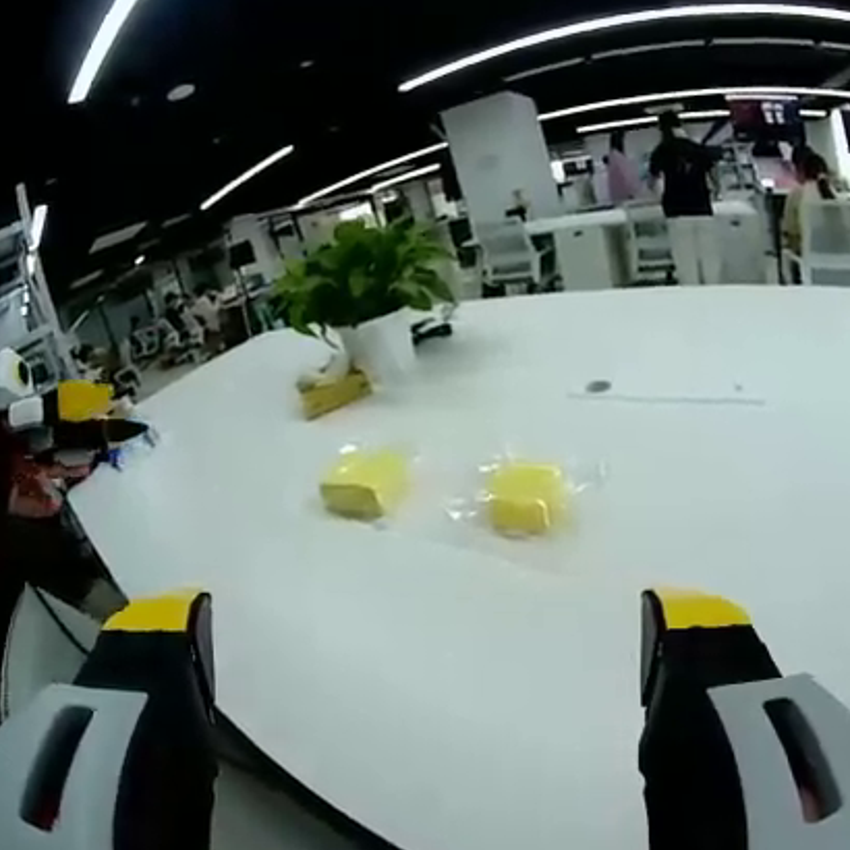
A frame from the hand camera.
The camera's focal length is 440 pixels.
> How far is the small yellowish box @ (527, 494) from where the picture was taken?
Its depth is about 40 centimeters.
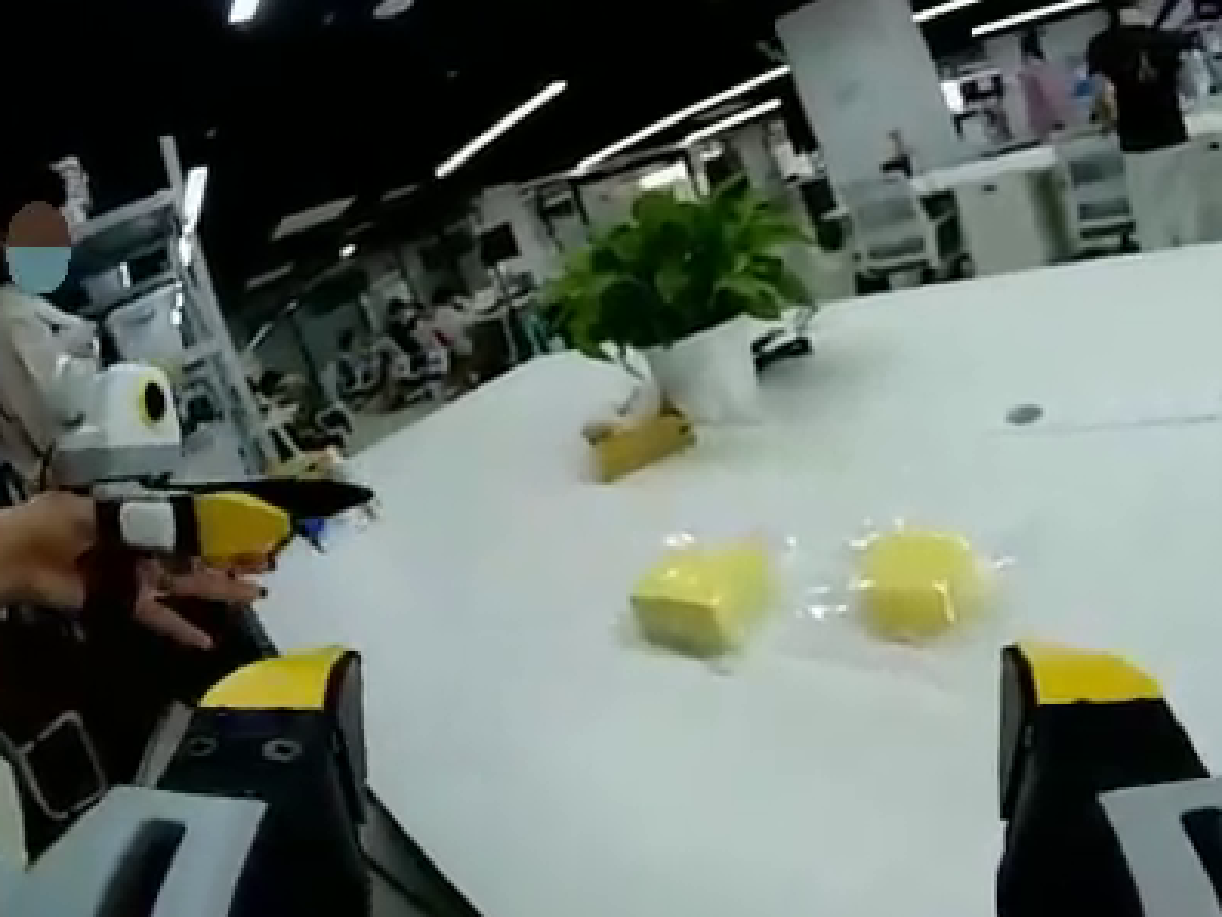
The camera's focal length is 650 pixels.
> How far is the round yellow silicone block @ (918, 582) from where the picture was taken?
Its depth is about 37 centimeters.
